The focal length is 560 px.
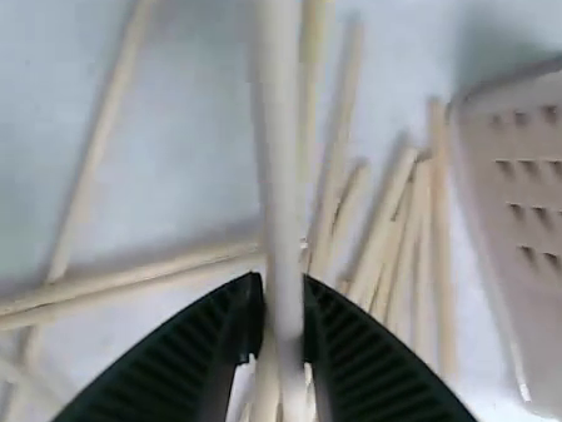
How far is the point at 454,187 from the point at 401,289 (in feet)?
0.147

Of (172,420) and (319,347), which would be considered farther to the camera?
(319,347)

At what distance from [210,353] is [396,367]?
0.114ft

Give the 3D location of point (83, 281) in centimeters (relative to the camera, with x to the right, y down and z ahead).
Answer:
(-7.0, 2.5, 20.3)

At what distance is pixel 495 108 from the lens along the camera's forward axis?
17.7 cm

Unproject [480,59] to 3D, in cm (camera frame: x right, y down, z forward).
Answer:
(7.6, -5.8, 21.5)

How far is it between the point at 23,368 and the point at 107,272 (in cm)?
4.5

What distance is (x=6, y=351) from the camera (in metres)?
0.203

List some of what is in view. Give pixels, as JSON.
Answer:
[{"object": "single chopstick", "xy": [277, 109]}]

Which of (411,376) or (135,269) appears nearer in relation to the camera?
(411,376)

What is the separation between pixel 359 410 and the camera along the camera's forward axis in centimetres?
9.2

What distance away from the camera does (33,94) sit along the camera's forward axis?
0.643 ft

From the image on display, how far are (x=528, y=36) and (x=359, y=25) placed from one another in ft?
0.221

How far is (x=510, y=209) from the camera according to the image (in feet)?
0.607

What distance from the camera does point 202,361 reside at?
0.105 m

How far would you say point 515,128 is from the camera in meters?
0.167

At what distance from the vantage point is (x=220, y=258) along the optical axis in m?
0.209

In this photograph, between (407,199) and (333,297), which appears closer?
(333,297)
